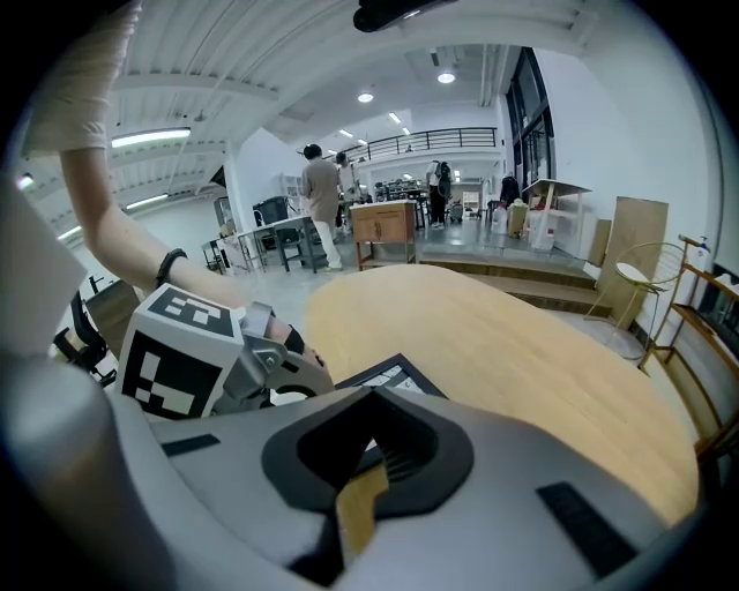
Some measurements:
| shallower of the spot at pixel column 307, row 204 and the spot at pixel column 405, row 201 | The spot at pixel column 405, row 201. |
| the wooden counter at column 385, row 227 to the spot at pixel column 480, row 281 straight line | 1.01 meters. |
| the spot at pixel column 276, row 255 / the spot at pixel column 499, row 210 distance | 4.16 meters. |
